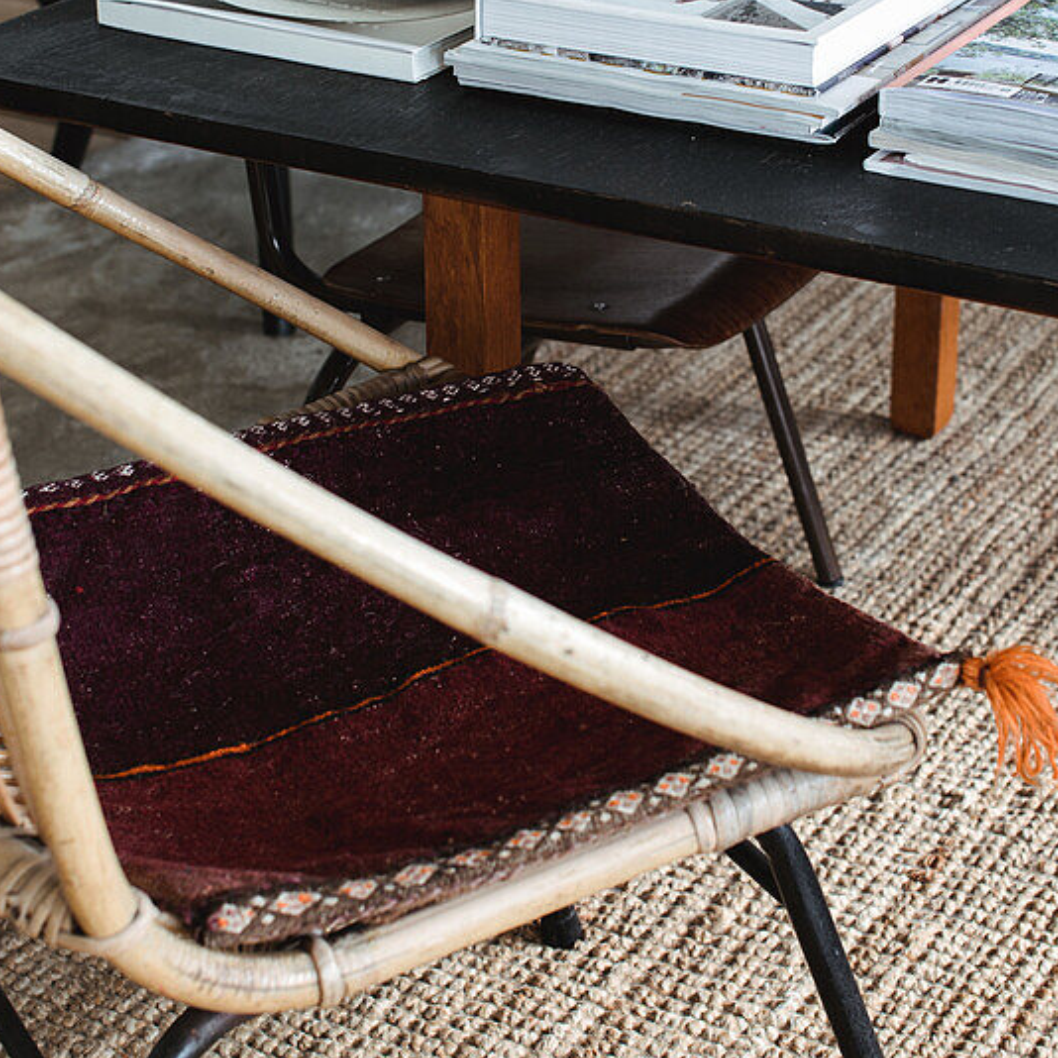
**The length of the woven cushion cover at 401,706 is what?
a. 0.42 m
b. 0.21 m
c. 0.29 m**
a. 0.42 m

